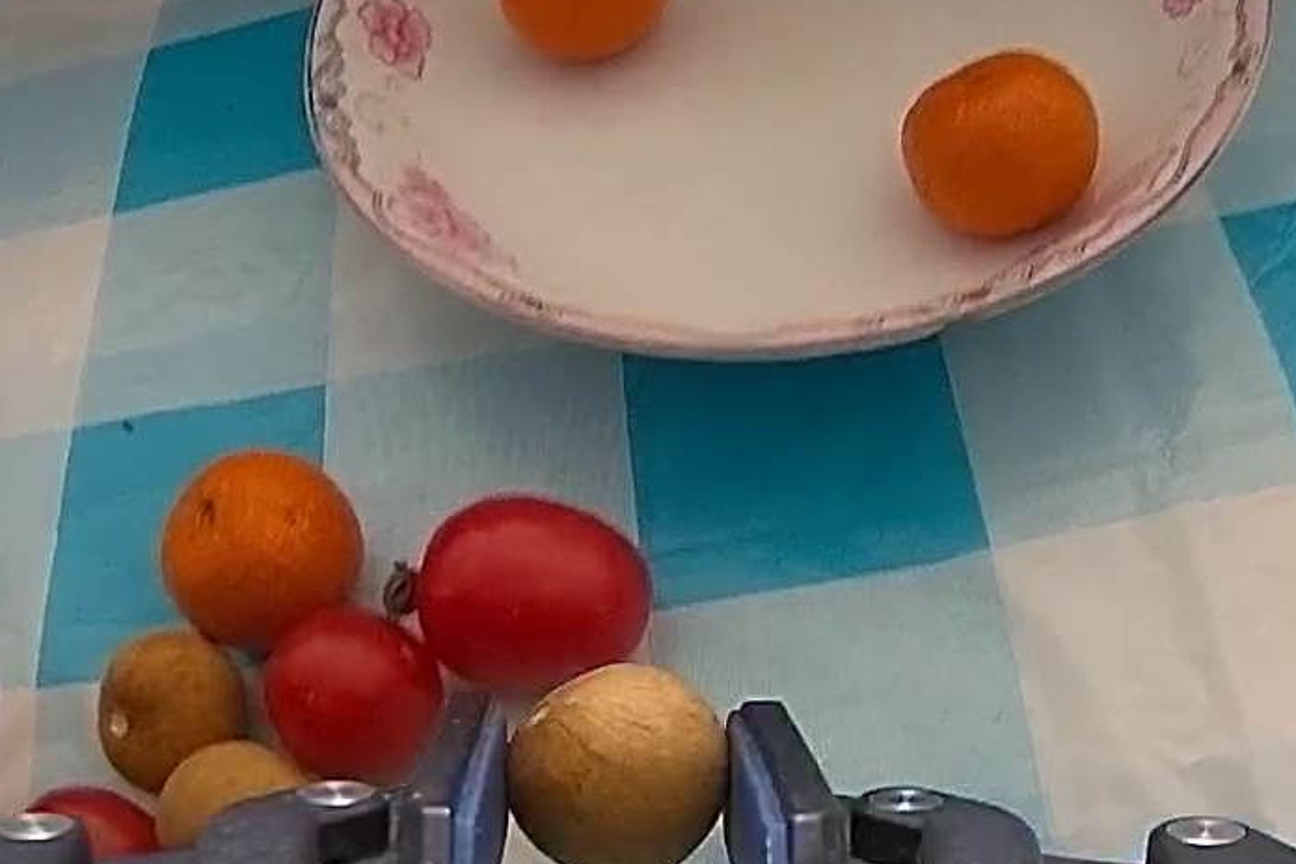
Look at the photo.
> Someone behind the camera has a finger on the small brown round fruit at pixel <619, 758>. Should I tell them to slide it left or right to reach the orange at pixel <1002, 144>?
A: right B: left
A
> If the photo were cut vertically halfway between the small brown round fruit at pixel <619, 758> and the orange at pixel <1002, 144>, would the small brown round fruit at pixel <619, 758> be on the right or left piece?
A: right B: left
B
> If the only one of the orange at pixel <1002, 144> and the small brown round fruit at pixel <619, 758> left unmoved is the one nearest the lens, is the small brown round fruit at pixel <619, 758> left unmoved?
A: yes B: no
A
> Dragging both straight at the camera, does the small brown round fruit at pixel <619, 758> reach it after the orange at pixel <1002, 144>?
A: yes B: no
B
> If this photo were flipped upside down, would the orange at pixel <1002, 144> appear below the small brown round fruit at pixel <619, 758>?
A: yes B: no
A
